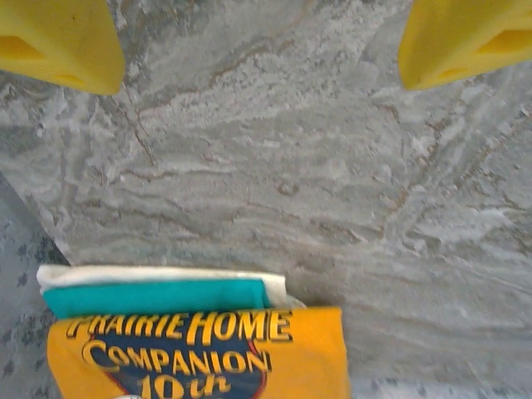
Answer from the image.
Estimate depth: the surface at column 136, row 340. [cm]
27.3 cm
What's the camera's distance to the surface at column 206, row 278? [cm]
28.4 cm
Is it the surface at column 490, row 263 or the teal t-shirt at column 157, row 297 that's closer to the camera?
The surface at column 490, row 263
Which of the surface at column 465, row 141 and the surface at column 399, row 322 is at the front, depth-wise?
The surface at column 465, row 141
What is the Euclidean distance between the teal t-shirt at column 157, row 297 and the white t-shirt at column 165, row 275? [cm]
2.0 cm
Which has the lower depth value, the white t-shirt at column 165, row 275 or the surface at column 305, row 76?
The surface at column 305, row 76
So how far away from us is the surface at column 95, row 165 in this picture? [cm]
23.9 cm
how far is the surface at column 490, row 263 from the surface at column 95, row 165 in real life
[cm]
29.8 cm
